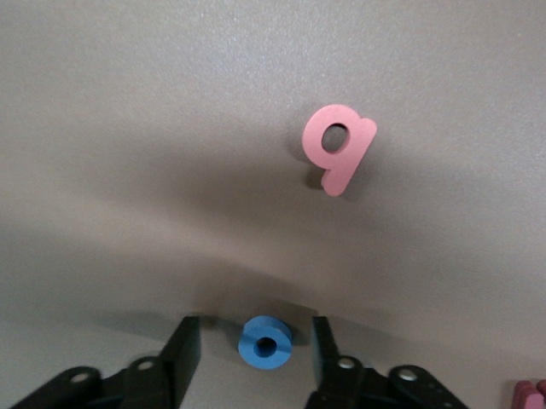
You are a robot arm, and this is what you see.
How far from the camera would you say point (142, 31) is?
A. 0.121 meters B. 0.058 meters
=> A
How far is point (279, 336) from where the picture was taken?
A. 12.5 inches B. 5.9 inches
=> B
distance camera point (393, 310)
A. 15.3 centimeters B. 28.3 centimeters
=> A
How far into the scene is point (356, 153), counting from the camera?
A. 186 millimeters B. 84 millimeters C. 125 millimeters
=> C
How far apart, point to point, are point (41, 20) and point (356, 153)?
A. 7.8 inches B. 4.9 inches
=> B
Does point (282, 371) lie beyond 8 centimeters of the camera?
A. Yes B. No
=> A
